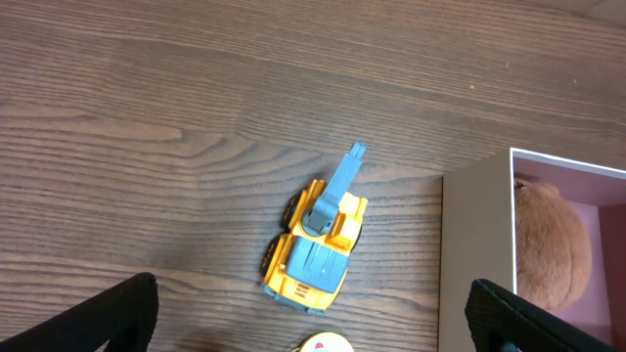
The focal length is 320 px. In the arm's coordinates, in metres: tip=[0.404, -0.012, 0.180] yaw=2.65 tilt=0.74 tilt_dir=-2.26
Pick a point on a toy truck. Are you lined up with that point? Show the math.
Toy truck: at (307, 255)
Where the gripper would land if lowered straight down: (276, 274)
Offset right in the picture ≈ 0.019 m
Offset up in the picture ≈ 0.013 m
Picture right, in the arm's axes = (cos(yaw), sin(yaw)) = (cos(2.65), sin(2.65)) = (-0.882, 0.472)
Picture up, in the arm's axes = (-sin(yaw), cos(yaw)) = (-0.472, -0.882)
Move = offset right × picture right + offset up × picture up = 0.019 × (-0.882, 0.472) + 0.013 × (-0.472, -0.882) = (-0.023, -0.002) m
Goal = tip + move = (0.404, -0.012) + (-0.023, -0.002) = (0.381, -0.014) m
Distance to move = √((-0.023)² + (-0.002)²) = 0.023 m
Lined up (within 0.02 m)? 0.023 ≥ 0.02, so no
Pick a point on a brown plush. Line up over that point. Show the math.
Brown plush: at (553, 238)
Where the gripper would land if lowered straight down: (276, 274)
Offset right in the picture ≈ 0.208 m
Offset up in the picture ≈ 0.029 m
Picture right, in the arm's axes = (cos(yaw), sin(yaw)) = (cos(2.65), sin(2.65)) = (-0.882, 0.472)
Picture up, in the arm's axes = (-sin(yaw), cos(yaw)) = (-0.472, -0.882)
Move = offset right × picture right + offset up × picture up = 0.208 × (-0.882, 0.472) + 0.029 × (-0.472, -0.882) = (-0.197, 0.073) m
Goal = tip + move = (0.404, -0.012) + (-0.197, 0.073) = (0.207, 0.061) m
Distance to move = √((-0.197)² + 0.073²) = 0.210 m
Lined up already (within 0.02 m)? 0.210 ≥ 0.02, so no
